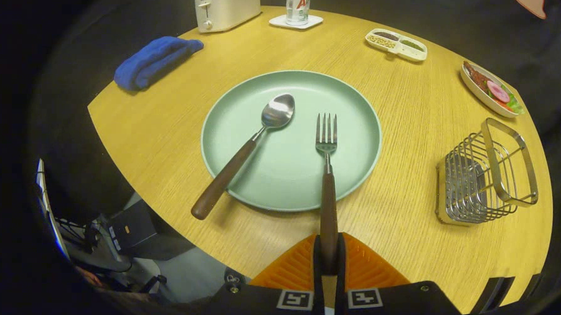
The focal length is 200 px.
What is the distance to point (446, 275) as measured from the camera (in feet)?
0.43

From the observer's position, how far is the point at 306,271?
92 millimetres

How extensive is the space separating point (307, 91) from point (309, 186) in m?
0.16

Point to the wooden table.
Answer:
(408, 210)

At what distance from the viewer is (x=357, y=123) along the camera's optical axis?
0.24m

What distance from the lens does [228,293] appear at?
6.8 centimetres

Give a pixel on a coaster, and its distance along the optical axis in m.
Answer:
(281, 22), 0.467 m

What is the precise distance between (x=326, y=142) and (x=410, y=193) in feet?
0.40

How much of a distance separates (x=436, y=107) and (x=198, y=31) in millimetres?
732

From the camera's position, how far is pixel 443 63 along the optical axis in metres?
0.34

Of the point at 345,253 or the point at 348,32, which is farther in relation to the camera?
the point at 348,32

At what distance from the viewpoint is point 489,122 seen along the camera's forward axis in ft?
0.38

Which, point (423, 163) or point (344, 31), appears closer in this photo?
point (423, 163)

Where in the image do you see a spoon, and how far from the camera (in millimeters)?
[246, 152], 216 millimeters

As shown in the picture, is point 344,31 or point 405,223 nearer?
point 405,223

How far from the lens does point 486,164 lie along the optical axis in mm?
187

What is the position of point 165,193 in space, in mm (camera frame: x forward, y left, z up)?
(230, 151, -51)

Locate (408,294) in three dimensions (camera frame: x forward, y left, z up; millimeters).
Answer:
(53, -48, -67)

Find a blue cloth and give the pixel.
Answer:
(155, 61)

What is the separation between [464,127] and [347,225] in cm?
28.1

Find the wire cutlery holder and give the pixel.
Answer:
[485,174]

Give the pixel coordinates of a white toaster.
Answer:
(227, 7)

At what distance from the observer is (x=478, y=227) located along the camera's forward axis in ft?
0.50
